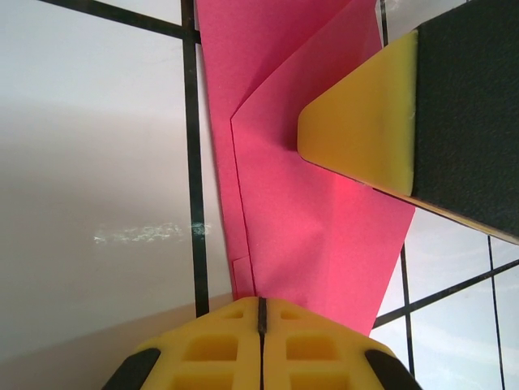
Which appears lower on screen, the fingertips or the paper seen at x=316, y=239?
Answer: The fingertips.
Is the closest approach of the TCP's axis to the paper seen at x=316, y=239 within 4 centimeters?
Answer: Yes.
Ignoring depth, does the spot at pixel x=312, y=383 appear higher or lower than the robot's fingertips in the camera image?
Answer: Lower.
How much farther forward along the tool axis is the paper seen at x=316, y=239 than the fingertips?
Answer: Approx. 2.5 centimeters.
